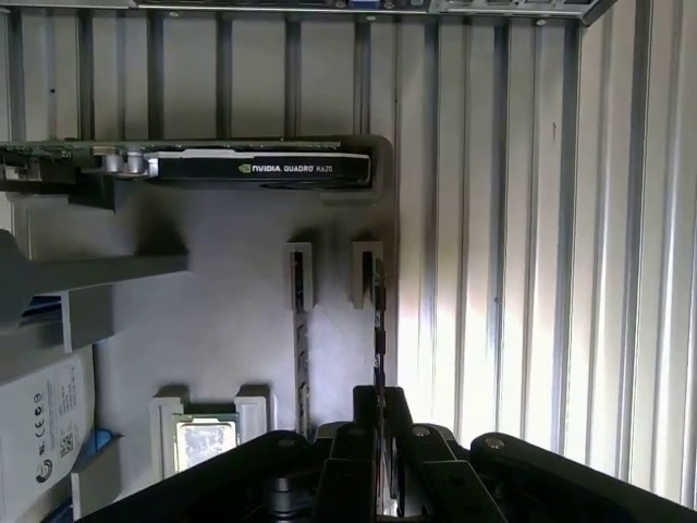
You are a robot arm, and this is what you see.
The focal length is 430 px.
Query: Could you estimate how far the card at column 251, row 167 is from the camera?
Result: The card at column 251, row 167 sits about 16.6 cm away.
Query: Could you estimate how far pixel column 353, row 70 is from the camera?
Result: Pixel column 353, row 70 sits about 23.9 cm away.
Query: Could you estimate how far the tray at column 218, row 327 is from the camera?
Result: The tray at column 218, row 327 sits about 24.3 cm away.
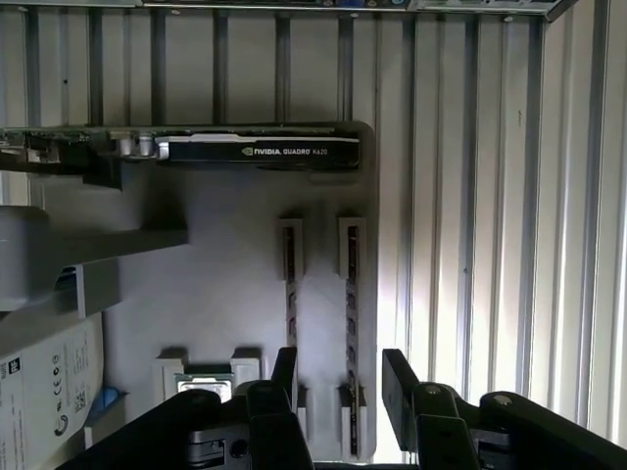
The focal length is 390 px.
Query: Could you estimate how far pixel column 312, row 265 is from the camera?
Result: Pixel column 312, row 265 sits about 23.9 cm away.
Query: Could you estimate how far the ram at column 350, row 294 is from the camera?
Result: The ram at column 350, row 294 sits about 24.1 cm away.
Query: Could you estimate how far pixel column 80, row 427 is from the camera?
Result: Pixel column 80, row 427 sits about 21.6 cm away.
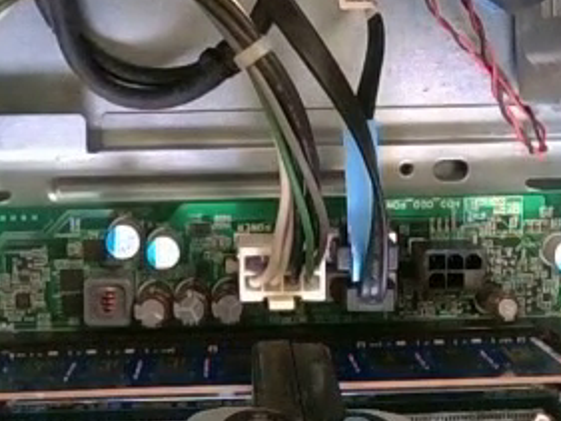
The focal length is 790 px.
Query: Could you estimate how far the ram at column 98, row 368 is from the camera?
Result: The ram at column 98, row 368 sits about 18.2 cm away.
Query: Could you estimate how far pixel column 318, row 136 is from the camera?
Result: Pixel column 318, row 136 sits about 19.3 cm away.
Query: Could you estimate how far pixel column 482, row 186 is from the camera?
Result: Pixel column 482, row 186 sits about 20.4 cm away.
